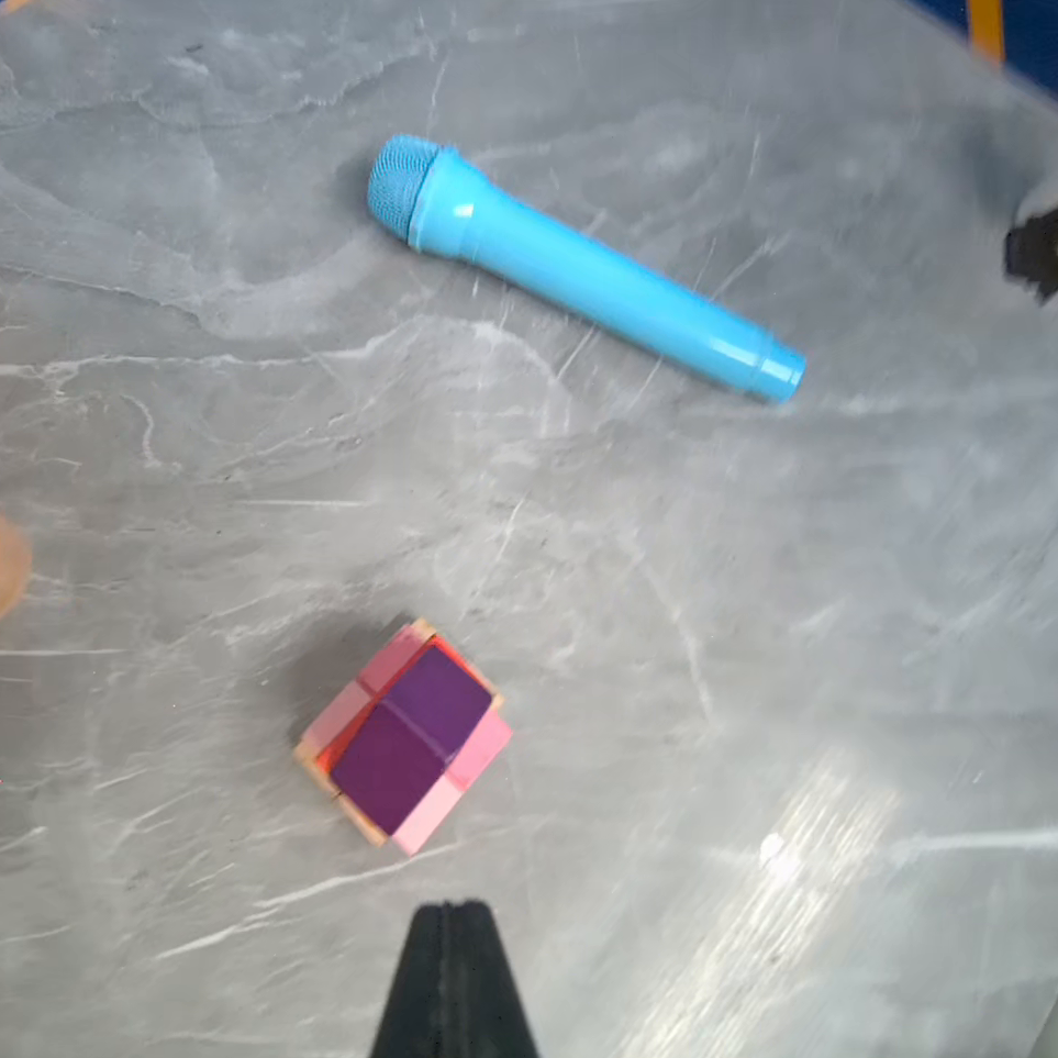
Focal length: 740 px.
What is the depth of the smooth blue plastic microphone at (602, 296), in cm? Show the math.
Actual size ≈ 22.9 cm
Endpoints: (376, 165), (780, 400)
Size in pixels = sqrt((780 - 376)^2 + (400 - 165)^2) = 467 px
Distance = focal length * actual size / size in pixels = 740 * 22.9 / 467 = 36.3 cm
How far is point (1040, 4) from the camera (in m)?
0.512
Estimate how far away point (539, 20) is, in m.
0.464
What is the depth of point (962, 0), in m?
0.541
